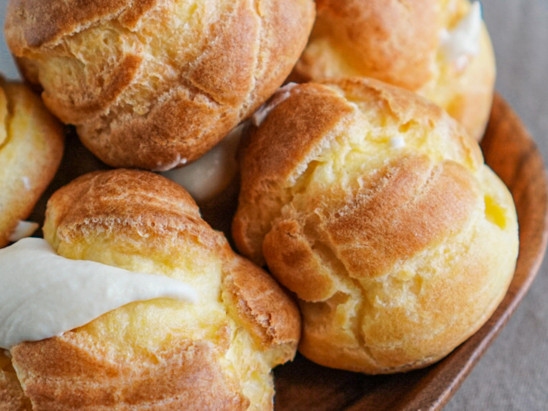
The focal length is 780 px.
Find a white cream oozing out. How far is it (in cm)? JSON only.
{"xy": [47, 292], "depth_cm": 15.3}
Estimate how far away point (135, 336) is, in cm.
15.1
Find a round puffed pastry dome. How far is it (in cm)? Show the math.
Position in the image: (375, 224)
Edge pixels: (290, 91), (457, 343)
Apparent size = √((457 − 290)² + (343 − 91)²) = 302 px
Physical size ≈ 6.4 cm
Distance = focal length × physical size / apparent size = 780 × 6.4 / 302 = 16.5 cm
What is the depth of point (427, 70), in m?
0.20
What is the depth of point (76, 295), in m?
0.15
